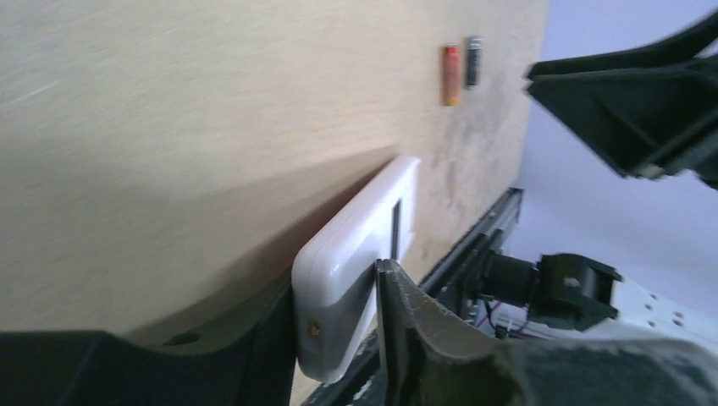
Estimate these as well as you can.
1. For 'the gripper does not have the dark battery near (474, 41) on its ___ side' to be accurate in the camera view, which word goes in the blank, right or left?
A) left B) right
A
2. To close the horizontal gap between the reddish-orange battery near (452, 79) and the gripper by moving only the gripper, should it be shifted left or right?
A) right B) left
A
3. Which half, top or bottom, does the dark battery near (474, 41) occupy after the frame is given a three-quarter turn anticlockwise?
A) bottom B) top
A
